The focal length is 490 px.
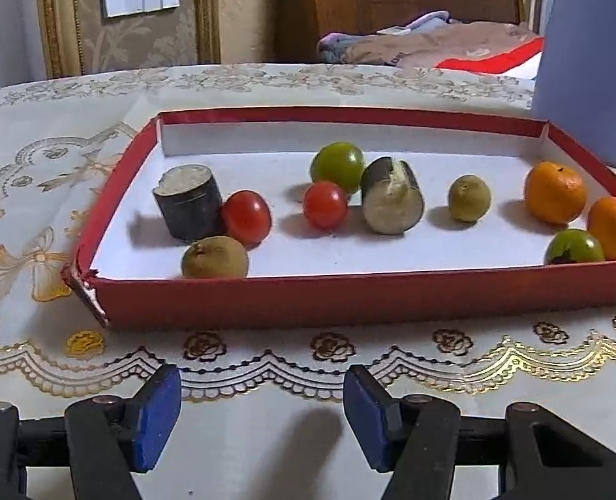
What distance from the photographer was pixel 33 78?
0.806m

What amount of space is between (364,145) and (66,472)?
30.0 cm

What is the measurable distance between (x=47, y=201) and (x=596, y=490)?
13.01 inches

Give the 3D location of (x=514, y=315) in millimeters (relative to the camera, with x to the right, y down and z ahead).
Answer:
(100, 31, 221)

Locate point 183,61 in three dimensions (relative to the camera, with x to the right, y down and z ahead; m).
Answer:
(-0.269, -0.420, 1.004)

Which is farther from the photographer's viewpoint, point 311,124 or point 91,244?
point 311,124

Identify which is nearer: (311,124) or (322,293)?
(322,293)

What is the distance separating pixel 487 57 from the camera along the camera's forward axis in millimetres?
1286

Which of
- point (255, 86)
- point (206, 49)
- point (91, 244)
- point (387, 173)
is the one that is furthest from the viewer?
point (206, 49)

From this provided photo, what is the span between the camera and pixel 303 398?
0.180 metres

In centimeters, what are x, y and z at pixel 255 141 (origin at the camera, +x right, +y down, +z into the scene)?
(-3.8, -8.0, 35.2)

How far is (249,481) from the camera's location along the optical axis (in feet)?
0.487

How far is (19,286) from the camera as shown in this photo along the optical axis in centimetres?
21.4

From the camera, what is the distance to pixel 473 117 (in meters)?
0.363

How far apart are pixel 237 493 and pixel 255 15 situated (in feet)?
3.993

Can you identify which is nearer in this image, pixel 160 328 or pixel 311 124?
pixel 160 328

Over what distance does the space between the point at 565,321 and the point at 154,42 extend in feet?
3.150

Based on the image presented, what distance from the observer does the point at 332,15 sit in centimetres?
116.7

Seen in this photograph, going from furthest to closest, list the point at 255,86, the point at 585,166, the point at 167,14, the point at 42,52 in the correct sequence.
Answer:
the point at 167,14, the point at 42,52, the point at 255,86, the point at 585,166

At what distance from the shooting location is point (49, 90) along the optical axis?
1.759 feet

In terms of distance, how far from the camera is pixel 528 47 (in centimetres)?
154.9

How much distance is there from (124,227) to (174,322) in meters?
0.080

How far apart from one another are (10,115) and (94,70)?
1.461 feet
